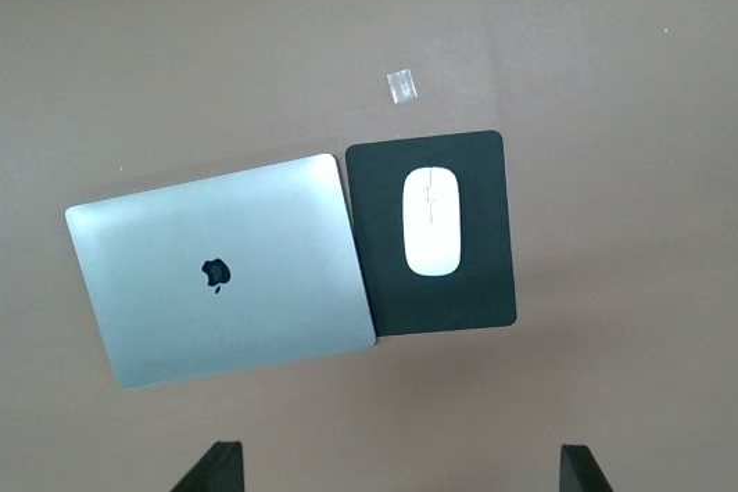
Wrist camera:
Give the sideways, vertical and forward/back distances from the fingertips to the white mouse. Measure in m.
Right 0.003 metres / up 0.084 metres / forward 0.401 metres
